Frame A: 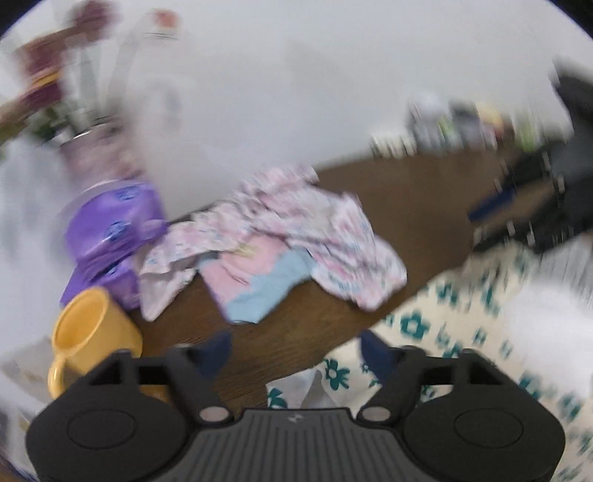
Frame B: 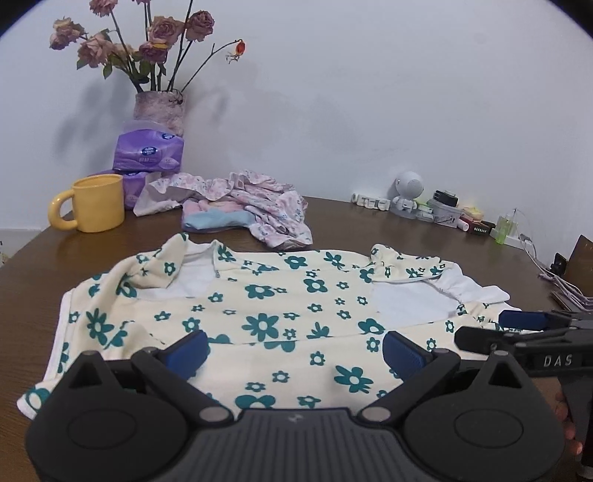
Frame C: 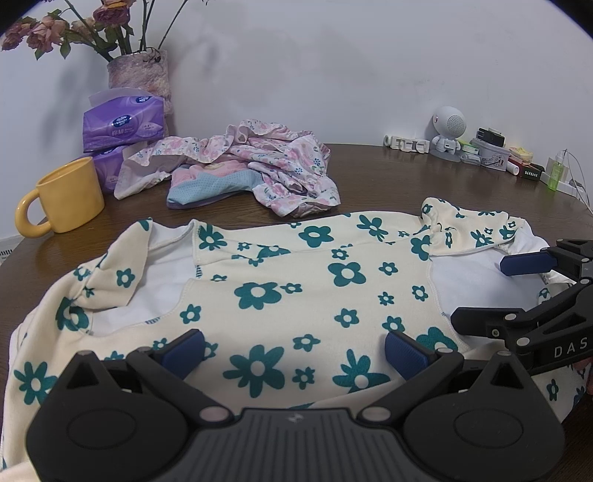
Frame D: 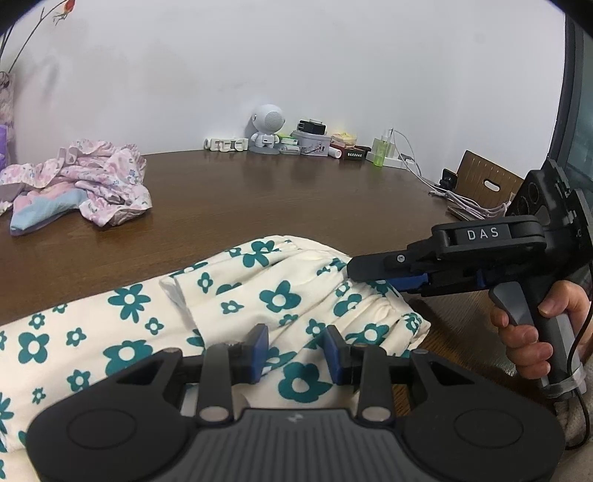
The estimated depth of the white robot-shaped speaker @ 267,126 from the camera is 25 in.
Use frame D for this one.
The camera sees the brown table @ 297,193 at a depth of 17 in.
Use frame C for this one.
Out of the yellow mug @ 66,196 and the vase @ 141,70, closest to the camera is the yellow mug.
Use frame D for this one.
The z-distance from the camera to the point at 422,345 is 8 in.
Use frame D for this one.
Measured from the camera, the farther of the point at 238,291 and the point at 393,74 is the point at 393,74.
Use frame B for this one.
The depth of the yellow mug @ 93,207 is 13 in.
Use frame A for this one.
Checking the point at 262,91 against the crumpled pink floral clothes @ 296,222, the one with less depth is the crumpled pink floral clothes @ 296,222.
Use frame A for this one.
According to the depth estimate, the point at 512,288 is 10 in from the camera.
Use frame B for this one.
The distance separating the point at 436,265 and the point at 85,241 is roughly 22 in.
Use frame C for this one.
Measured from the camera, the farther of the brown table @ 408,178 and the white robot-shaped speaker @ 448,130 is the white robot-shaped speaker.
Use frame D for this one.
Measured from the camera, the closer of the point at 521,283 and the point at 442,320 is the point at 521,283.
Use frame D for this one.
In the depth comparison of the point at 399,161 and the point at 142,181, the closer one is the point at 142,181.
